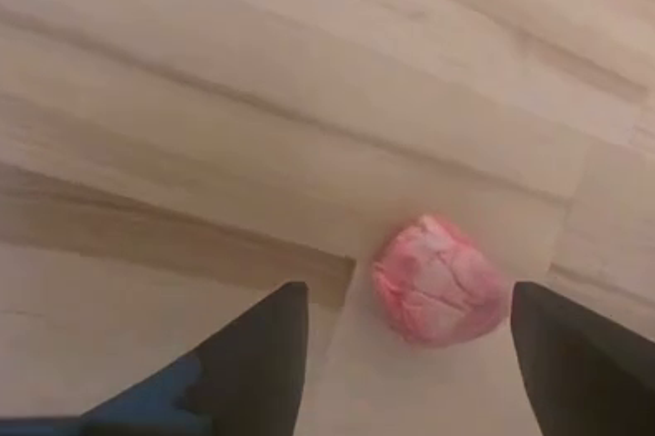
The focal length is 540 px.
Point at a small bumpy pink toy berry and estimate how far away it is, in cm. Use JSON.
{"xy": [443, 289], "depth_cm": 11.7}
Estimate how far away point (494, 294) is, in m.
0.12
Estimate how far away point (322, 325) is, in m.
0.13
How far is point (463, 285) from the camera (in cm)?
11.8
